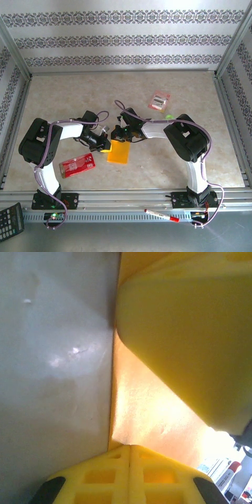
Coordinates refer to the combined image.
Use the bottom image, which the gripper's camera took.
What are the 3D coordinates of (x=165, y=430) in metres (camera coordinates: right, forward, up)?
(0.021, 0.112, -0.028)

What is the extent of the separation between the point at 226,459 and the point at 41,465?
0.367 metres

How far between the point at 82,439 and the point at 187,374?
0.043 metres

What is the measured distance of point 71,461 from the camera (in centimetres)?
6.9

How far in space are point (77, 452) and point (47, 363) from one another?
3.6 cm

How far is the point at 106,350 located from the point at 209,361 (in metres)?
0.030

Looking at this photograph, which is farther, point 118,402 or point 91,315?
point 118,402

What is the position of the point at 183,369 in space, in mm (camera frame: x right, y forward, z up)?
(13, 45, 2)

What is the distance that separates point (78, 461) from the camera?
7.2 centimetres

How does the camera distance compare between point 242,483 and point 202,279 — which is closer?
point 202,279

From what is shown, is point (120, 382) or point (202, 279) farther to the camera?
point (120, 382)

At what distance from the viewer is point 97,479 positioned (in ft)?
0.233

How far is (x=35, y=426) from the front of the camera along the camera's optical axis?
0.054 m

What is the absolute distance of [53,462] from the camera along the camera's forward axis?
6.4cm

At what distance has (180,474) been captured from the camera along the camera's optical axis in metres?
0.065

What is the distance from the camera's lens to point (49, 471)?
0.064m

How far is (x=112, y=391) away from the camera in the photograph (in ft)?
0.226
